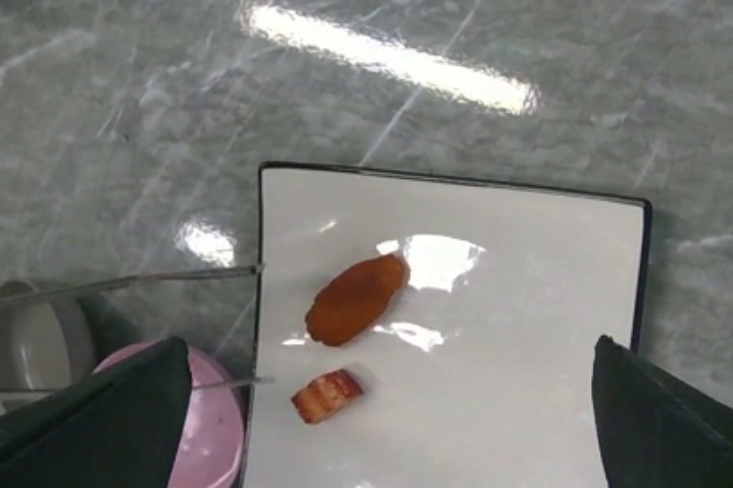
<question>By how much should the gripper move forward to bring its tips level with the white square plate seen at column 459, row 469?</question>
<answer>About 8.2 centimetres.</answer>
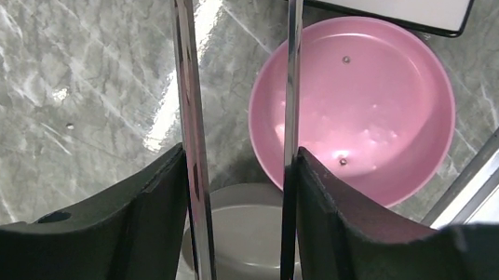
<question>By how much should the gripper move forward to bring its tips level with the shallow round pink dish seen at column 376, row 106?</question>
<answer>About 6.1 centimetres.</answer>
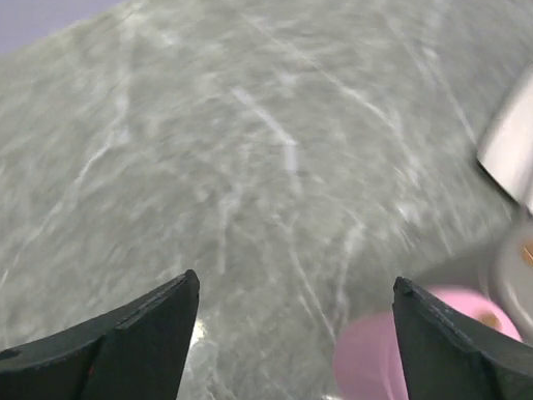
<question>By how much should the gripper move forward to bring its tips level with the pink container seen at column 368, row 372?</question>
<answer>About 4.1 centimetres.</answer>
